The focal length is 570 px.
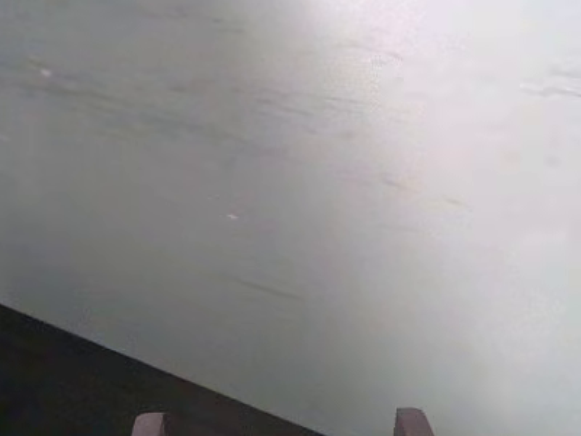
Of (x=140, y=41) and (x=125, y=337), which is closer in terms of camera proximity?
(x=140, y=41)

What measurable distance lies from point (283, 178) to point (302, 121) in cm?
7.6

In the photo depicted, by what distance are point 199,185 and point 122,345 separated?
12.44 inches

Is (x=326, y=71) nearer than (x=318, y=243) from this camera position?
Yes

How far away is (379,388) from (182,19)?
0.543 metres

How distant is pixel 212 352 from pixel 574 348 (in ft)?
1.538

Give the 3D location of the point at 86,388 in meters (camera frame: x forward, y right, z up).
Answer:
(0.447, -0.164, -0.138)

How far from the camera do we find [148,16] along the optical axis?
73.1cm

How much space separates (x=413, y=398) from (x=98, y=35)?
642 millimetres

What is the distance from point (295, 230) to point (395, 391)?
0.816 feet

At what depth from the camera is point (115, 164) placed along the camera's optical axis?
0.807m

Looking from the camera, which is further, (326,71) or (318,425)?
(318,425)

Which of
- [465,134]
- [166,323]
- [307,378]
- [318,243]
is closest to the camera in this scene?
[465,134]

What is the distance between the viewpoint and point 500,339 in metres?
0.694

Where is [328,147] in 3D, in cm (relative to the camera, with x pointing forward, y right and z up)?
(69.7, 4.5, 8.5)

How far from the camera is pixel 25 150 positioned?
2.819 ft

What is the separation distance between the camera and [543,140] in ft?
2.031

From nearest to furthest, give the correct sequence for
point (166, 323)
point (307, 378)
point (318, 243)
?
1. point (318, 243)
2. point (307, 378)
3. point (166, 323)

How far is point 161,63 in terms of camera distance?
742mm

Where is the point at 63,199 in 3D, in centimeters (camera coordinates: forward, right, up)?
(85.9, -35.2, 2.8)

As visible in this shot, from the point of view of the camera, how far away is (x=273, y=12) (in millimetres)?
675

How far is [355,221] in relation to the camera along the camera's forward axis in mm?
711

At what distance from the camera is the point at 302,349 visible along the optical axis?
78.7 centimetres
